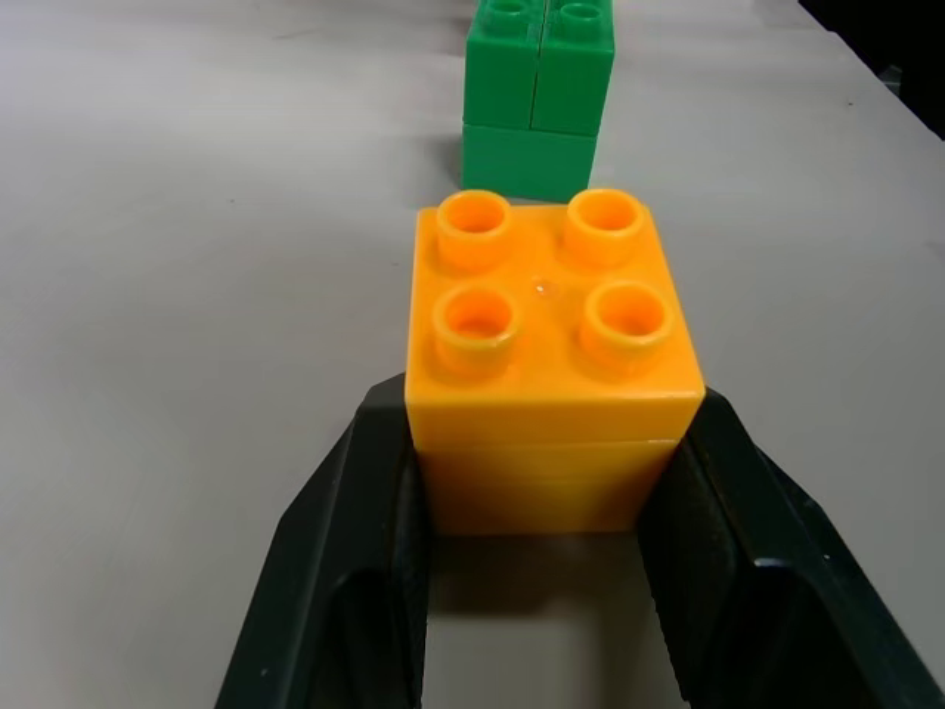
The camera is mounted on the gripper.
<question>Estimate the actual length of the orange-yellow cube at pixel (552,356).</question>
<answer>1.8 in</answer>
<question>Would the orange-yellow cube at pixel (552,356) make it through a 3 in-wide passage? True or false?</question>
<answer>true</answer>
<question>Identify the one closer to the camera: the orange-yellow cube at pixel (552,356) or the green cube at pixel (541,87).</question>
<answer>the orange-yellow cube</answer>
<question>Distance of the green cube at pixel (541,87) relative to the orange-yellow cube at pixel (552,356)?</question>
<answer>3.2 in</answer>
